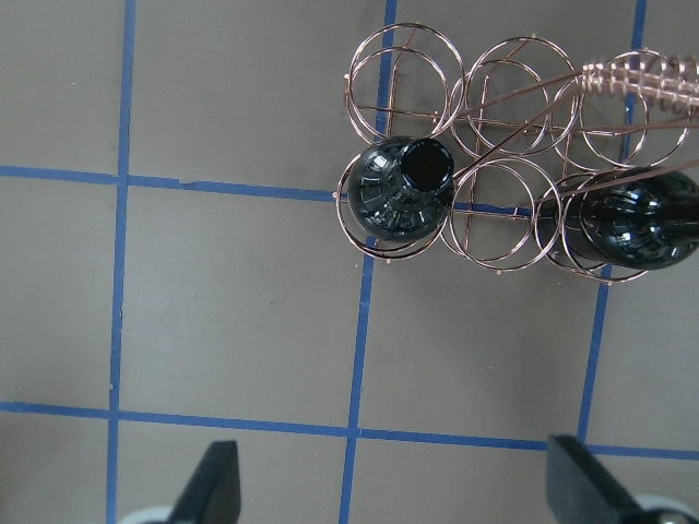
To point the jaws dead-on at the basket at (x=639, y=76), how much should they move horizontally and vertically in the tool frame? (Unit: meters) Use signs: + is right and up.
+0.087, +0.121
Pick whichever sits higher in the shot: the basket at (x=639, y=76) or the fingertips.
the basket at (x=639, y=76)
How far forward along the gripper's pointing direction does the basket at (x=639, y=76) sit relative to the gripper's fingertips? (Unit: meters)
0.024
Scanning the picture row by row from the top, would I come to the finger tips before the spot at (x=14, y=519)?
yes
